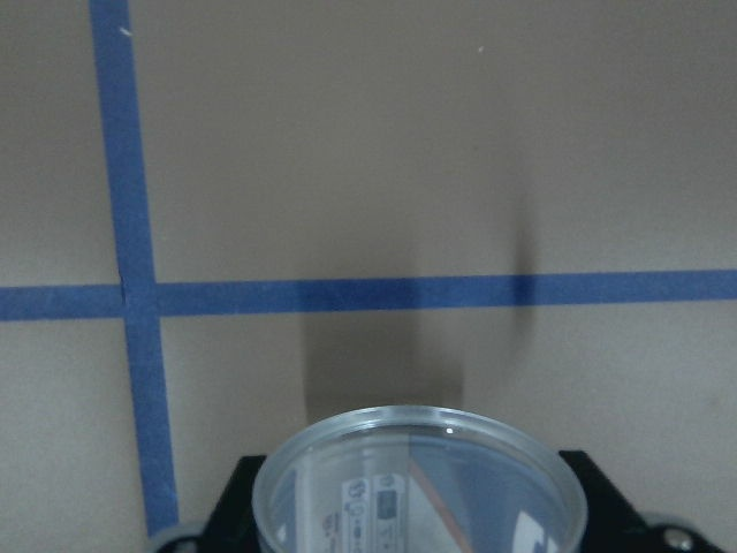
Q1. What's the distance to point (x=393, y=487) from the camera position? A rough figure will do.
A1. It's 0.15 m away.

Q2. how far away is point (x=214, y=183) from the camera in this shot
A rough figure will do.
A2. Close to 0.15 m.

Q3. What depth does the camera see point (x=8, y=196) at? A rough figure will do.
A3. Somewhere near 0.15 m.

Q4. Need depth of point (x=267, y=260) from the camera. A rough figure will do.
A4. Maybe 0.16 m.

Q5. What is the distance between the camera and point (x=358, y=201)? A rough figure will do.
A5. It's roughly 0.16 m from the lens.

Q6. What is the distance between the camera and point (x=228, y=472)? A rough figure will do.
A6. Depth: 0.17 m.

